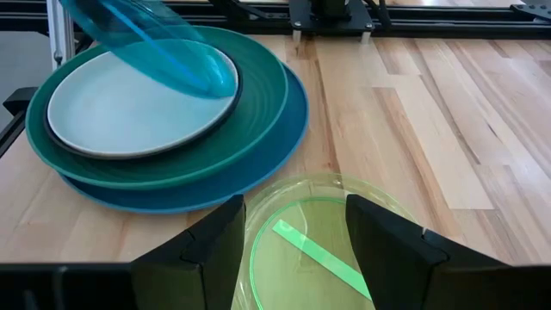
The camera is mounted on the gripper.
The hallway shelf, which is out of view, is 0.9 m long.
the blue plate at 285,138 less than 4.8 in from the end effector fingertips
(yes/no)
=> no
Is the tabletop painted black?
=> No, it's bare wood.
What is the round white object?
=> It is a white plate with a dark rim.
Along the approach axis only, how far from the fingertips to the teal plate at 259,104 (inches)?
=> around 7.4 in
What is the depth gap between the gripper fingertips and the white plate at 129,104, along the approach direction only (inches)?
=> around 7.8 in
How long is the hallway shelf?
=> The hallway shelf is 0.9 m long.
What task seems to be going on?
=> Stacking or sorting dishes.
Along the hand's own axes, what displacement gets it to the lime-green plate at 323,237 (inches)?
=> right by 1.1 in, down by 3.3 in and forward by 3.6 in
